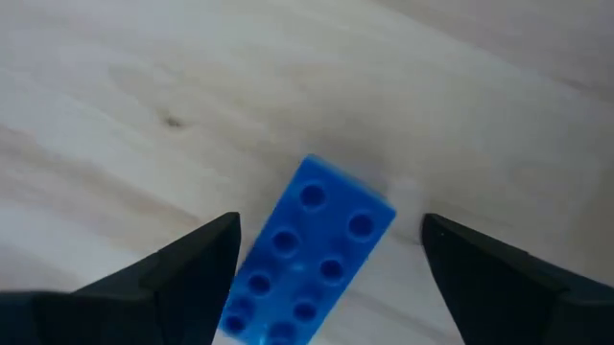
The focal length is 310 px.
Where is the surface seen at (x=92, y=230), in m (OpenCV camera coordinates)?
(-0.090, 0.025, 0.129)

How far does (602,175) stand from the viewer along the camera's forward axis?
10.0cm

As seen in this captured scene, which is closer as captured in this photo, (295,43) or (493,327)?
(493,327)

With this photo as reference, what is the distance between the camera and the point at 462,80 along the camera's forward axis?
0.330 ft

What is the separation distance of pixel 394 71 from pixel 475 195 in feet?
0.168

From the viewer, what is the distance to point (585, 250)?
0.345ft

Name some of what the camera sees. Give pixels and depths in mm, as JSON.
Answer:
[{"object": "blue block", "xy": [307, 254], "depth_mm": 94}]

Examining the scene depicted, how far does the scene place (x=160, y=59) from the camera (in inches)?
4.39

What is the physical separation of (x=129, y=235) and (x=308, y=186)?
0.085 meters

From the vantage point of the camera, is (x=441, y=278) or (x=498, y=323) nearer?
(x=498, y=323)

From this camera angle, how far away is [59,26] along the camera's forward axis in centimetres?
11.4

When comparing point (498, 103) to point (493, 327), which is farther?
point (498, 103)

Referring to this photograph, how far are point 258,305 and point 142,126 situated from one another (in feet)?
0.259

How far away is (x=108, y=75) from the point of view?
11.5cm

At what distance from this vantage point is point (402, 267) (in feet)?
0.376

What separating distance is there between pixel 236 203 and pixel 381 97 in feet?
0.216

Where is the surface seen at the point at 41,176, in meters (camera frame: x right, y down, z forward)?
(-0.110, 0.003, 0.127)

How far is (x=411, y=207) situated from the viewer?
110 mm
